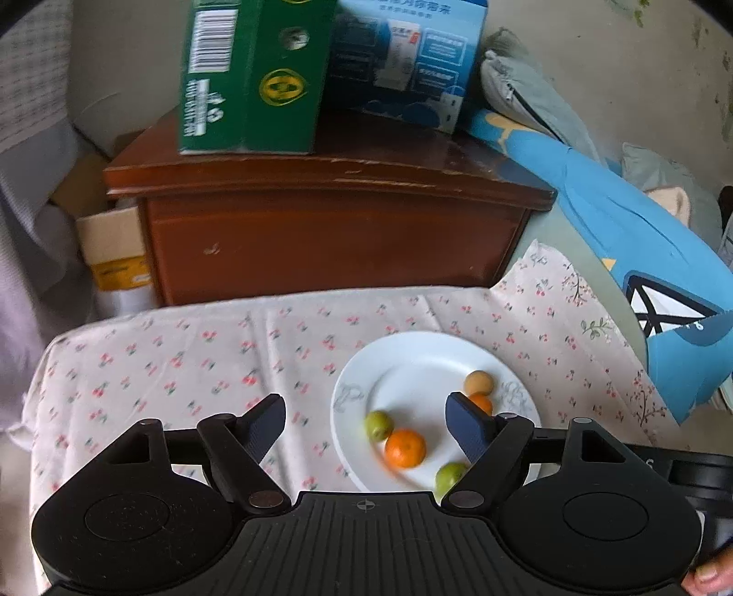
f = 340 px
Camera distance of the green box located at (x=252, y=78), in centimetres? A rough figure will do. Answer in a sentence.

The camera is separated from the green box located at (x=252, y=78) by 20 centimetres.

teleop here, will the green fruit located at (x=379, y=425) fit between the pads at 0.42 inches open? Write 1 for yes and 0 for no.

0

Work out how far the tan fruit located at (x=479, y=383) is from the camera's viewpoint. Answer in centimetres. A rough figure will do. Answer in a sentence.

In camera coordinates, the tan fruit located at (x=479, y=383) has a depth of 32 centimetres.

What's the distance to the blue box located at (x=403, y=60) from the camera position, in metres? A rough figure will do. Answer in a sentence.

Relative to the camera, the blue box located at (x=403, y=60) sits at a depth of 0.40 metres.

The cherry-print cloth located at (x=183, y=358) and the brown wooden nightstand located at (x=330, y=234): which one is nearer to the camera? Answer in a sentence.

For the cherry-print cloth located at (x=183, y=358) versus the brown wooden nightstand located at (x=330, y=234), closer to the camera is the cherry-print cloth.

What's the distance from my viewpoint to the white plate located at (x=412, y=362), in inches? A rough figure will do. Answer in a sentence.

From where the picture was taken, the white plate located at (x=412, y=362) is about 13 inches away.

